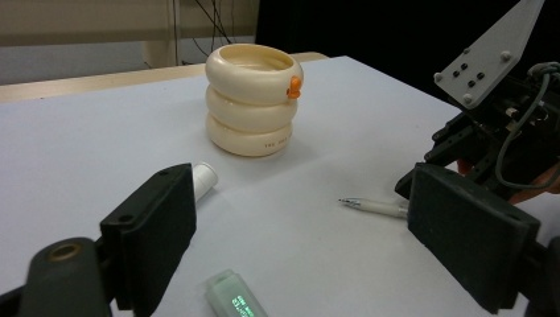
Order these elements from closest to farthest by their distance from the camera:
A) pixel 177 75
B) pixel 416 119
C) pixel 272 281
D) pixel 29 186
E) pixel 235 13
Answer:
pixel 272 281
pixel 29 186
pixel 416 119
pixel 177 75
pixel 235 13

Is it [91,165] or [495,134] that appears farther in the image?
[91,165]

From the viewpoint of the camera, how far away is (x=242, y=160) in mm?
318

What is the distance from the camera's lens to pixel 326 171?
32.7 centimetres

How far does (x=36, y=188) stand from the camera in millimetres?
242

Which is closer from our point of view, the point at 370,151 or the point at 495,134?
the point at 495,134

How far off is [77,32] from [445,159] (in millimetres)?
1691

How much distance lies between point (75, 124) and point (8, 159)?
0.072 metres

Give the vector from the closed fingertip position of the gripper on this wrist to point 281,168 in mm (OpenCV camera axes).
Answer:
(-7, 3, 204)

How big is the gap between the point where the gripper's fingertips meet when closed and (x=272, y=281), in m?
0.129

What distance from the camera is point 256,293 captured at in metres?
0.202

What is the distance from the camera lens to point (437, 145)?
0.281 meters

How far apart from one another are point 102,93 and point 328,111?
0.320 meters

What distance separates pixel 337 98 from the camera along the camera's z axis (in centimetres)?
49.3

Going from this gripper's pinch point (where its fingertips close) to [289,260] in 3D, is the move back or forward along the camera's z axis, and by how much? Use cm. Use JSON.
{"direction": "forward", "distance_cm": 11.4}

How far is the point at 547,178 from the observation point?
8.70 inches

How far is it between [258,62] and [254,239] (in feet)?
0.662

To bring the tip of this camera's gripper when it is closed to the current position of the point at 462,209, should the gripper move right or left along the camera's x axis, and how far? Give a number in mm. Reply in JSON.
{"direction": "right", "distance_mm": 37}

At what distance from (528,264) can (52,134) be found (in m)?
0.382

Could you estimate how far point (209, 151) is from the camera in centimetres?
32.1

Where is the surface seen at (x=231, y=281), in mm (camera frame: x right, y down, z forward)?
(-32, 83, 192)

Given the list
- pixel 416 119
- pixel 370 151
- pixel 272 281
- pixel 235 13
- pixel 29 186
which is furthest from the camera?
pixel 235 13

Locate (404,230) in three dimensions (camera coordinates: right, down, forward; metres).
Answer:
(0.119, 0.069, 0.273)

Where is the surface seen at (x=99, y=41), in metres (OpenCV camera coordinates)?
(-0.917, -0.597, 1.447)

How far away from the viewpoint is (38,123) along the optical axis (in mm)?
311

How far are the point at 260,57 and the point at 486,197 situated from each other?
300mm
